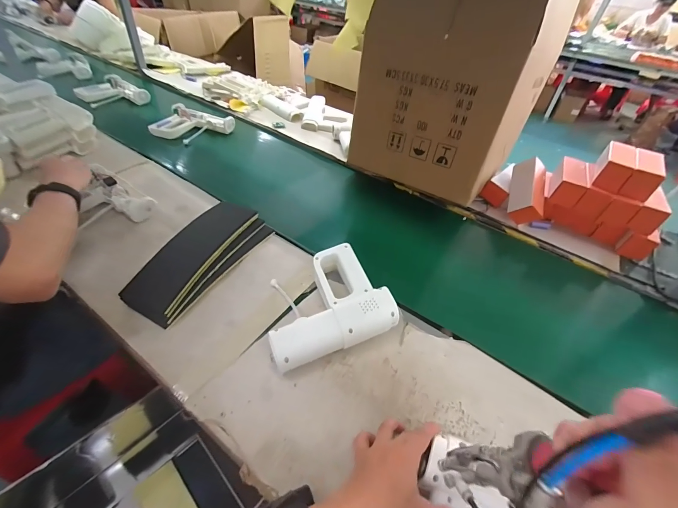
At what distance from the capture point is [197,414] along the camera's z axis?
1.422ft

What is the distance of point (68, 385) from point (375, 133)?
96.4 centimetres

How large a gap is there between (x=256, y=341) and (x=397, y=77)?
666 millimetres

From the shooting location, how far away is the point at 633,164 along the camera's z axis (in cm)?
73.3

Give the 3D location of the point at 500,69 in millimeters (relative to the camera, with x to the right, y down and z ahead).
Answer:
(325, -371, 620)

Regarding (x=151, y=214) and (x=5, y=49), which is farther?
(x=5, y=49)

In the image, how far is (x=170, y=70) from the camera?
1568 millimetres

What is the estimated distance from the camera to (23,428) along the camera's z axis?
28.41 inches

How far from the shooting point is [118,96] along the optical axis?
1303mm

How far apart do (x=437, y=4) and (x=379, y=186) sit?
45.4 centimetres

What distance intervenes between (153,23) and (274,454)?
250.3 cm

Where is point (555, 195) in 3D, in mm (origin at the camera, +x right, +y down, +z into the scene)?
(562, -152, 803)

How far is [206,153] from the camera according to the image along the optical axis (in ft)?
3.67

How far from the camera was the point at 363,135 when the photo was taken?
2.793ft

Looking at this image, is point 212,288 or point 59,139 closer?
point 212,288

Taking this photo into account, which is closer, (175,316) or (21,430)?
(175,316)

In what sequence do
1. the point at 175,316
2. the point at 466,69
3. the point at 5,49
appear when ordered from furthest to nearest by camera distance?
1. the point at 5,49
2. the point at 466,69
3. the point at 175,316

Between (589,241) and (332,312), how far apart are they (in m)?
0.75

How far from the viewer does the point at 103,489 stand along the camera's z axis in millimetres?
874

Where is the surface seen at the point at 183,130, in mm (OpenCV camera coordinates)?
(-562, -446, 1114)

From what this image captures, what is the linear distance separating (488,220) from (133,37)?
1.73m

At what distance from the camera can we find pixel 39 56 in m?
1.83

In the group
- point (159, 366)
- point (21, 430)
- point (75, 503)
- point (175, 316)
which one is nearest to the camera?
point (159, 366)
